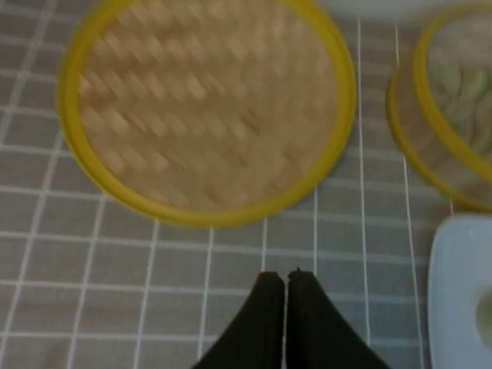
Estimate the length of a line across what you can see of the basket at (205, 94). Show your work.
True size ≈ 25.5 cm
Edge pixels: (59, 113), (353, 113)
Size in the image = 353 - 59 = 294 px
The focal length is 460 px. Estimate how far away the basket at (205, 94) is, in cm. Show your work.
Depth = focal length * true size / size in the image = 460 * 25.5 / 294 = 39.9 cm
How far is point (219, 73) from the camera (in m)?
0.442
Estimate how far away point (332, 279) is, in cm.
41.4
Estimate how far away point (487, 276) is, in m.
0.443
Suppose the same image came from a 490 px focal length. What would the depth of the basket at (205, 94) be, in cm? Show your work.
Depth = focal length * true size / size in the image = 490 * 25.5 / 294 = 42.5 cm
